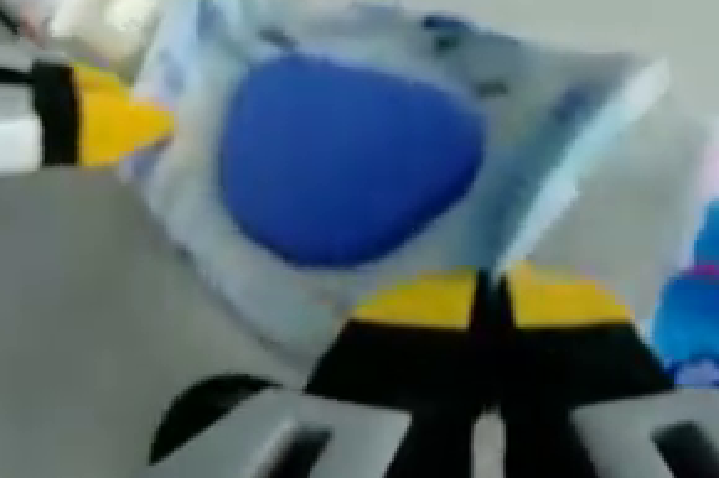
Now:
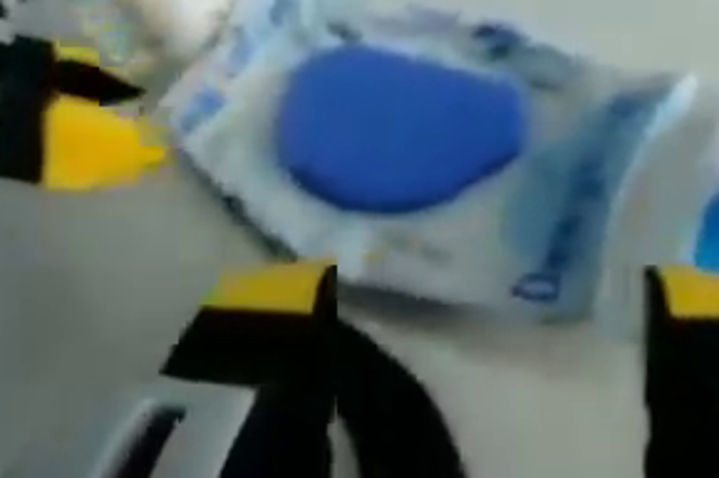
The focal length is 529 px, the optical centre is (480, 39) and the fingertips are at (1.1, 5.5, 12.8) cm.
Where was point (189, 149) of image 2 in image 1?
[143, 195]
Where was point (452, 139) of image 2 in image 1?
[397, 167]
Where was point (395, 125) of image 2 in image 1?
[337, 160]
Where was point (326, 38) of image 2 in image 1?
[261, 48]
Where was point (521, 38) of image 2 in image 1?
[471, 27]
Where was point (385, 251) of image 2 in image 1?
[331, 312]
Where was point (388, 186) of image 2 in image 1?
[333, 232]
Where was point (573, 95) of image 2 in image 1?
[522, 97]
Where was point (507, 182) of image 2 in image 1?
[454, 221]
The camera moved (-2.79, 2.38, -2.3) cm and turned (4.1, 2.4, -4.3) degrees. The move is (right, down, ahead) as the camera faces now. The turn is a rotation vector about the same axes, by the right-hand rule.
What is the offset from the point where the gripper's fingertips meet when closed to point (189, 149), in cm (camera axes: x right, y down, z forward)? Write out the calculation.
Match in image 1: (143, 195)
Lens distortion: too large to triangulate
Depth by eye ≈ 20.3 cm
Right of the camera ≈ -12.7 cm
Down from the camera ≈ 4.9 cm
Offset = (right, down, depth) - fingertips = (-12.7, 4.9, 20.3) - (1.1, 5.5, 12.8) = (-13.8, -0.6, 7.5) cm
Between the fingers? no
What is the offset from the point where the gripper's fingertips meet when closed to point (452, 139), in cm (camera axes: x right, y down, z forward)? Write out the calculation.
Match in image 1: (397, 167)
Lens distortion: small
Corrected for the turn = (397, 167) rotated by (-4.1, -2.4, 4.3) degrees = (361, 201)
Shift in x = 361 - 452 = -91 px
Pixels from centre = 361 - 480 = -119 px
Depth = (focal length · move right - pixels from centre · move ahead) / shift = (529 · (-2.79) - (-119) · (-2.3)) / (-91) = (-1475.91 - 273.7) / (-91) = -1749.61 / (-91) = 19.2 cm
Right of the camera = (x - centre x) · depth / focal length = (452 - 480) · 19.2 / 529 = -1.0 cm
Down from the camera = (y - centre y) · depth / focal length = (139 - 39) · 19.2 / 529 = 3.6 cm
Offset = (right, down, depth) - fingertips = (-1.0, 3.6, 19.2) - (1.1, 5.5, 12.8) = (-2.1, -1.9, 6.4) cm
Between the fingers? no
